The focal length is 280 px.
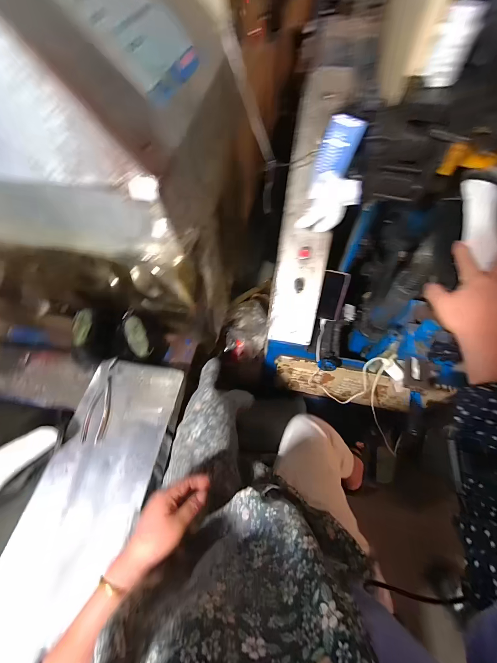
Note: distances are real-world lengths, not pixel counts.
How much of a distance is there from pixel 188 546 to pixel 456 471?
392 millimetres

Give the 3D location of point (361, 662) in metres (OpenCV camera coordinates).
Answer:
(0.079, 0.230, 0.198)

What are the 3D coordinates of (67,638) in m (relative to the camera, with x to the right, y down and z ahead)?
(-0.208, 0.351, 0.325)

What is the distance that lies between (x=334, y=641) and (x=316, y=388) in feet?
2.987

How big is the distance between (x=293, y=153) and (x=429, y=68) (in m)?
0.404

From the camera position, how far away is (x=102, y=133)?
0.366 m

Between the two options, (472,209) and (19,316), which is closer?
(472,209)

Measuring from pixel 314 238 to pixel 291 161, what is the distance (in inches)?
9.07

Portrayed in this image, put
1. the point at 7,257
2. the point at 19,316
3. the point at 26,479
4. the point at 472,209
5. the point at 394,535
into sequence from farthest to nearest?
the point at 394,535
the point at 19,316
the point at 7,257
the point at 26,479
the point at 472,209

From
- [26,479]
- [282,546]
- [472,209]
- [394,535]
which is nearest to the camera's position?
[282,546]

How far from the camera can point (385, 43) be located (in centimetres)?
66.5

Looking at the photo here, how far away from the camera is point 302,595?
26.5 cm

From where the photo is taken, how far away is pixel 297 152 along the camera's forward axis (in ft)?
2.621

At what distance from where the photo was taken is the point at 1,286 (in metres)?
0.777

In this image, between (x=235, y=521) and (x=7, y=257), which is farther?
(x=7, y=257)

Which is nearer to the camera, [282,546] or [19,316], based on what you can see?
[282,546]

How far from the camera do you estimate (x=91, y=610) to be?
33.9 centimetres

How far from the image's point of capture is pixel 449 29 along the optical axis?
0.416m

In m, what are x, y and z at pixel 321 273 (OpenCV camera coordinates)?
(0.213, -0.169, 0.830)

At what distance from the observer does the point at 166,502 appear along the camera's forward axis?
403 millimetres

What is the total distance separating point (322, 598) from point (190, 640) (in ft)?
0.374

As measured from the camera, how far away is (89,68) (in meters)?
0.361

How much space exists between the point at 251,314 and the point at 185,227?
0.619 meters
